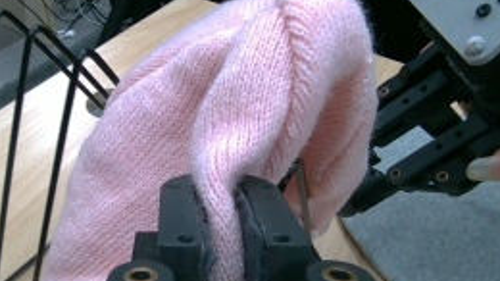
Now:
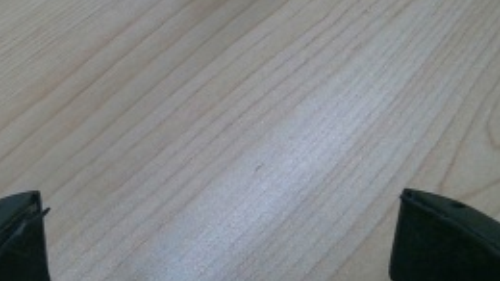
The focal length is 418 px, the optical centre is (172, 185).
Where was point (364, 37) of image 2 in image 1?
out of view
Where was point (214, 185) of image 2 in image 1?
out of view
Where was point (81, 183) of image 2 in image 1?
out of view
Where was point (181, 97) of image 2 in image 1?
out of view
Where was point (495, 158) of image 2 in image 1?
out of view
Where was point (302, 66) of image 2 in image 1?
out of view
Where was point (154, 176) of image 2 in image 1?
out of view
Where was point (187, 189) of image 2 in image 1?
out of view
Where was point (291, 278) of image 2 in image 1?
out of view
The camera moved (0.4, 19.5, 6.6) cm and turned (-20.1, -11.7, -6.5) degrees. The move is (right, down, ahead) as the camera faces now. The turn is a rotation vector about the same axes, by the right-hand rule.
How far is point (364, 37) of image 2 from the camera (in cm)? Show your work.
In image 1: out of view, so can't triangulate
Depth by eye ≈ 15.8 cm
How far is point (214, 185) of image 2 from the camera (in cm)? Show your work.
In image 1: out of view, so can't triangulate
Depth by eye ≈ 14.4 cm
